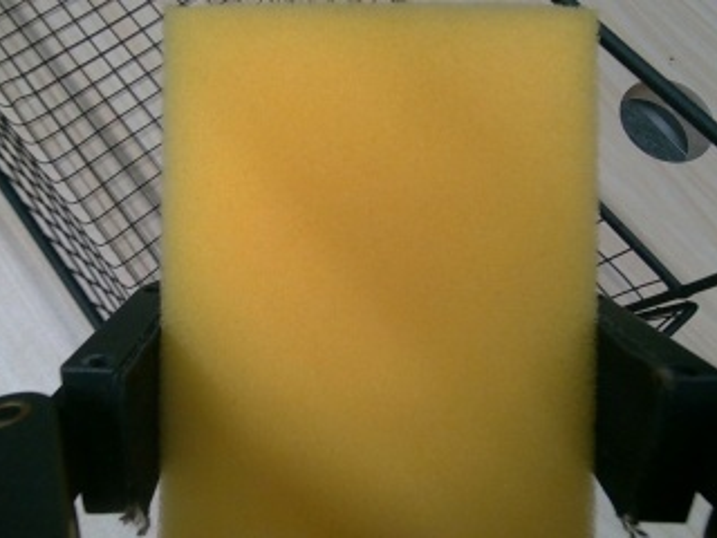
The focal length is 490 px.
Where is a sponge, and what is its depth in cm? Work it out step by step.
Location: (379, 270)
Edge pixels: (164, 272), (594, 272)
Apparent size = 594 − 164 = 430 px
True size ≈ 6.4 cm
Depth = focal length × true size / apparent size = 490 × 6.4 / 430 = 7.3 cm
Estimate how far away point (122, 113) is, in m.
0.245
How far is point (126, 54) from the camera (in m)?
0.254
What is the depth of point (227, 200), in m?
0.071
